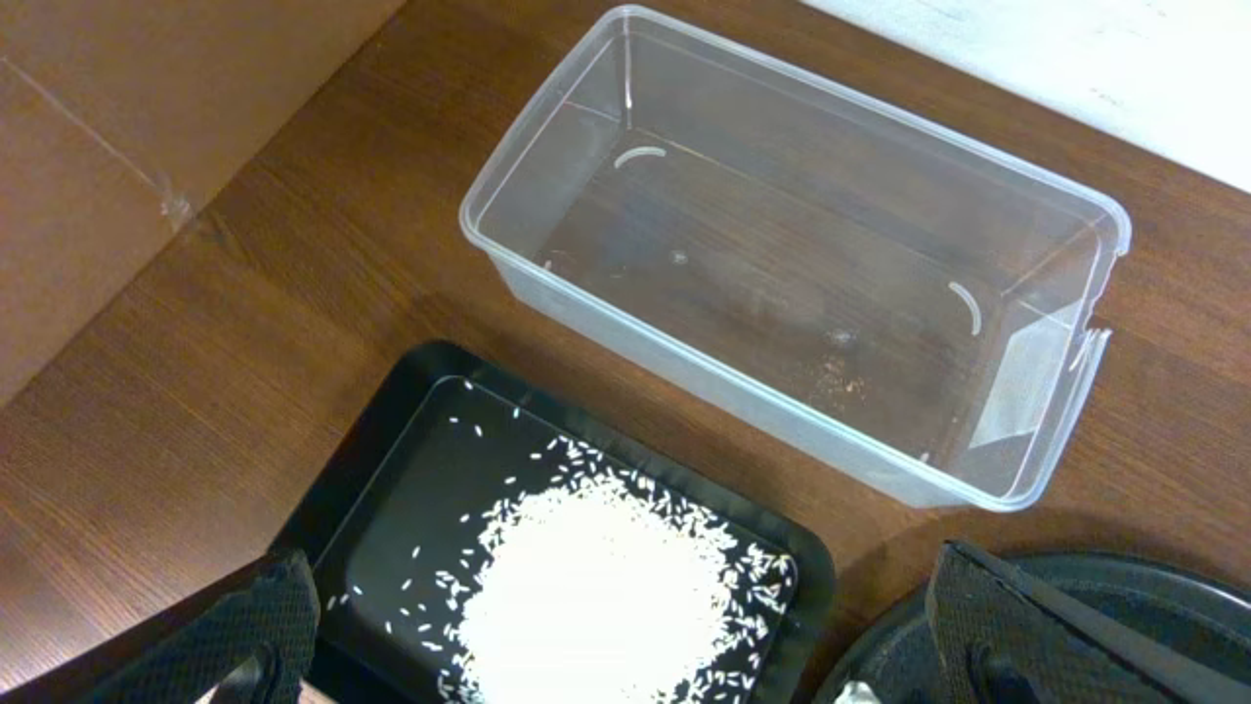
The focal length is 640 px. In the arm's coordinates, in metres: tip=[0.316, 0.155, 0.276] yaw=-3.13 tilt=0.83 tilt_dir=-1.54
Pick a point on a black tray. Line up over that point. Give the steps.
Black tray: pixel (415, 472)
Where the gripper would land: (637, 599)
Error right in the image ≈ -0.135 m
Error up in the image ≈ 0.072 m
Image right, in the arm's axes = (cos(yaw), sin(yaw)) = (cos(-3.13), sin(-3.13)) = (-1.000, -0.012)
Image up, in the arm's axes = (-sin(yaw), cos(yaw)) = (0.012, -1.000)
Move = error right × image right + error up × image up = -0.135 × (-1.000, -0.012) + 0.072 × (0.012, -1.000) = (0.136, -0.070) m
Target = tip + move = (0.316, 0.155) + (0.136, -0.070) = (0.452, 0.085) m
Distance to move = √(0.136² + (-0.070)²) = 0.153 m
Lined up before the move (within 0.02 m)? 0.153 ≥ 0.02, so no
